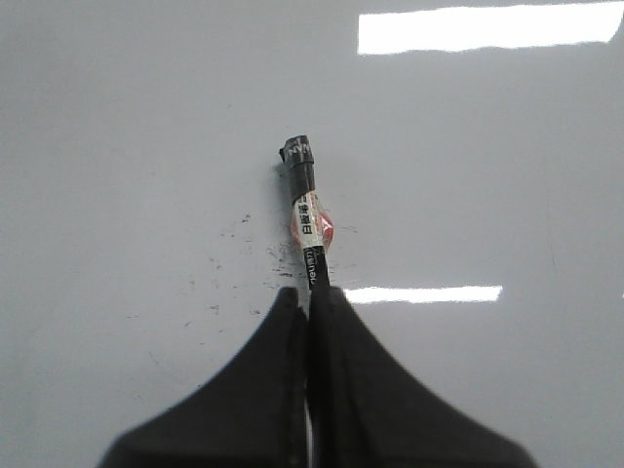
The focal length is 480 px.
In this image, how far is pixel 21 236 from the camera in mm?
343

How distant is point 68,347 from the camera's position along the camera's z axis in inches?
12.80

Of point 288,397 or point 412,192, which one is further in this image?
point 412,192

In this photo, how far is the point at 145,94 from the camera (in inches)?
14.62

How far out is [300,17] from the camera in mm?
389

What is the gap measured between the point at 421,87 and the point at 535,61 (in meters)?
0.094

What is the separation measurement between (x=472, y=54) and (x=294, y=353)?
351 millimetres

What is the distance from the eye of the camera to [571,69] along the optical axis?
15.00 inches

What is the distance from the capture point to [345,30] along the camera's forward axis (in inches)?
15.24

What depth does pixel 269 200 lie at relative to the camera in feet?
1.154

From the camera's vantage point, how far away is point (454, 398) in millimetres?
319

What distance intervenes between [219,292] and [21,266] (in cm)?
14.0

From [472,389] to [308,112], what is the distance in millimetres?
229

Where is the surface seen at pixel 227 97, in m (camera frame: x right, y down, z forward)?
(-0.066, -0.089, 0.371)

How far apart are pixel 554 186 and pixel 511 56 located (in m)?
0.111

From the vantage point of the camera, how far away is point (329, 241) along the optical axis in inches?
13.23

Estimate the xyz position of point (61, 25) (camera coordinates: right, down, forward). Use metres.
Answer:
(-0.201, -0.149, 0.385)

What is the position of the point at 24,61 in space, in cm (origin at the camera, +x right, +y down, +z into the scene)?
(-22.6, -11.8, 37.7)

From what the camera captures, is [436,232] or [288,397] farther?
[436,232]

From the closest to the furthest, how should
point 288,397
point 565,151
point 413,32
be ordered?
point 288,397, point 565,151, point 413,32

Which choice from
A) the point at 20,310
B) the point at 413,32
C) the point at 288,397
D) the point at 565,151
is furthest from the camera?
the point at 413,32

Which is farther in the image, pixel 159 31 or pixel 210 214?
pixel 159 31

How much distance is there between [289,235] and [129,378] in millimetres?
143
